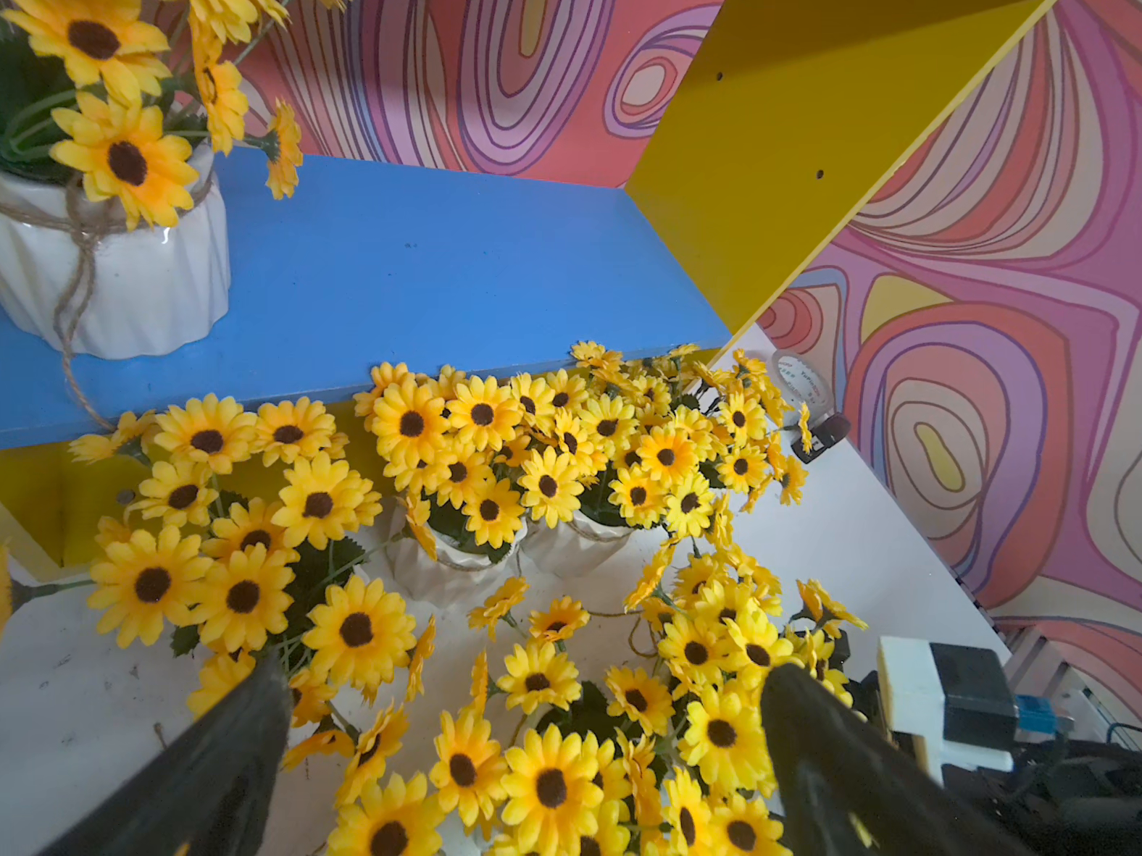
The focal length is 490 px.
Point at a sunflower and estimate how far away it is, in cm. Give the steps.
Location: (151, 573)
Endpoints: (126, 542), (167, 620)
Apparent size = √((167 − 126)² + (620 − 542)²) = 88 px
Physical size ≈ 2.9 cm
Depth = focal length × physical size / apparent size = 490 × 2.9 / 88 = 16.1 cm
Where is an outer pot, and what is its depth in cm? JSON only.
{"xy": [160, 299], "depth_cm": 21.0}
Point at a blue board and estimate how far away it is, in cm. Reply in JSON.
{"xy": [416, 266], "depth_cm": 33.1}
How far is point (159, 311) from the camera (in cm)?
21.4
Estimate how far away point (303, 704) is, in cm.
20.0
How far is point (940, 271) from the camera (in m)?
0.63
